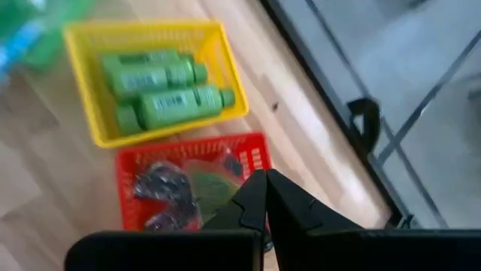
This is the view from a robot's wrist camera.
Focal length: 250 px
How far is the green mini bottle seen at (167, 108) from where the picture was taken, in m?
0.236
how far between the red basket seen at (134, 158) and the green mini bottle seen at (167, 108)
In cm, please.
5.8
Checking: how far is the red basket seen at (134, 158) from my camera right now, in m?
0.234
